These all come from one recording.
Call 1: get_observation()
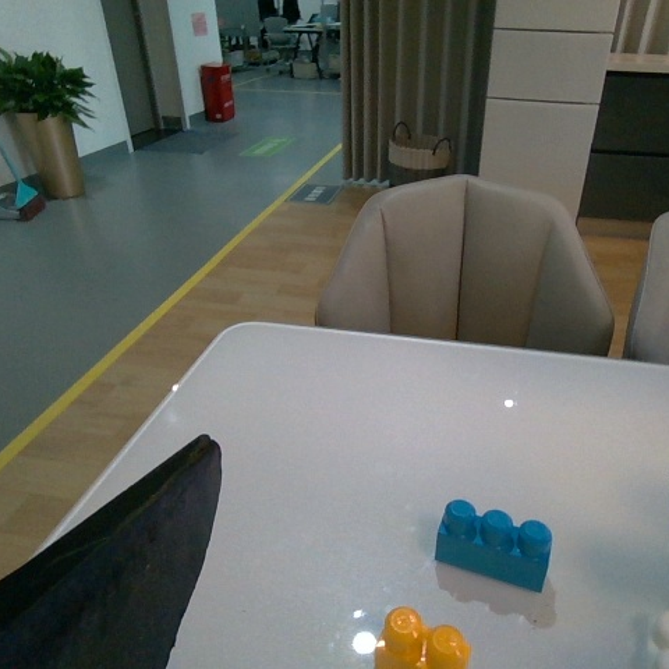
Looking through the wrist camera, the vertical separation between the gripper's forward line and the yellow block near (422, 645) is 30 cm down.
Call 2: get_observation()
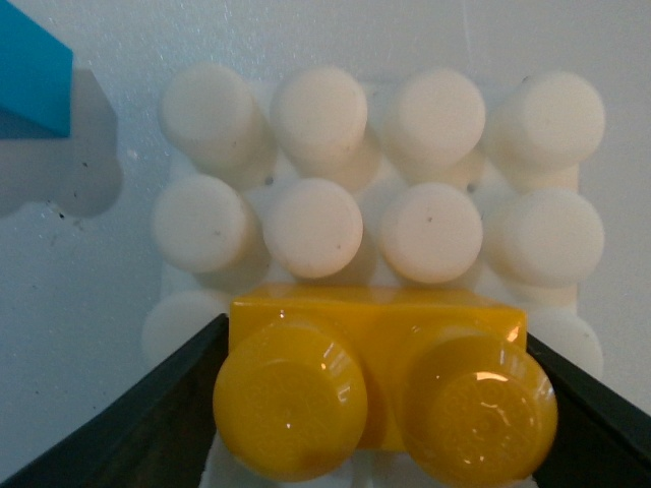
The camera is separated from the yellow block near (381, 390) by 8 cm.
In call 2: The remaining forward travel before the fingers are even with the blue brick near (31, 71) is 4 cm.
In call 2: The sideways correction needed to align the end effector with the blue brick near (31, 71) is 9 cm to the left.
